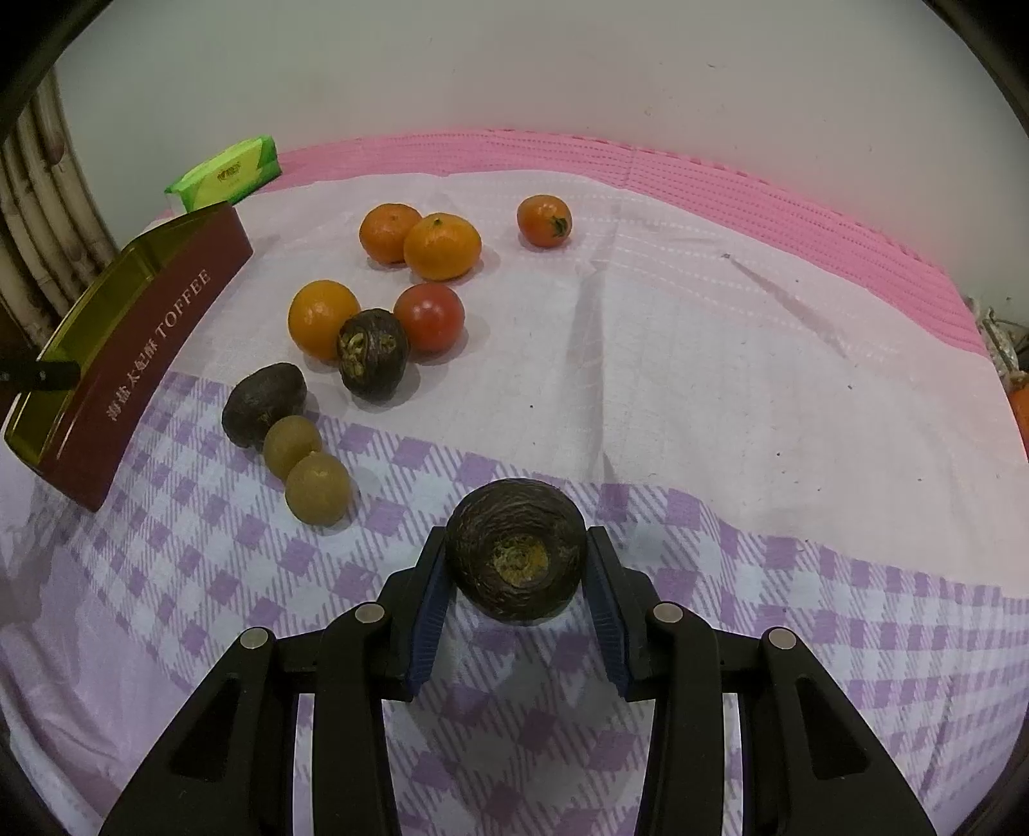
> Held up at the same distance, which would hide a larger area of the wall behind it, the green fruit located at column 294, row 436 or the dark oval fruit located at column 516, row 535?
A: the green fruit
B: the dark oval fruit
B
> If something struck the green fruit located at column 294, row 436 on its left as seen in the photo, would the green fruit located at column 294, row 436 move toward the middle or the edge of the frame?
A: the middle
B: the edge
A
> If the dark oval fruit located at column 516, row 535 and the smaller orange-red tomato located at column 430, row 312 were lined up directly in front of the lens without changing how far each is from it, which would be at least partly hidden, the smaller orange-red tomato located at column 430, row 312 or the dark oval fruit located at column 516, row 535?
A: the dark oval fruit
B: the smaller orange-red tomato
B
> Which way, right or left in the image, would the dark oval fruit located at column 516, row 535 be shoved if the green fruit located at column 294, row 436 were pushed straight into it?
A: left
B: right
B
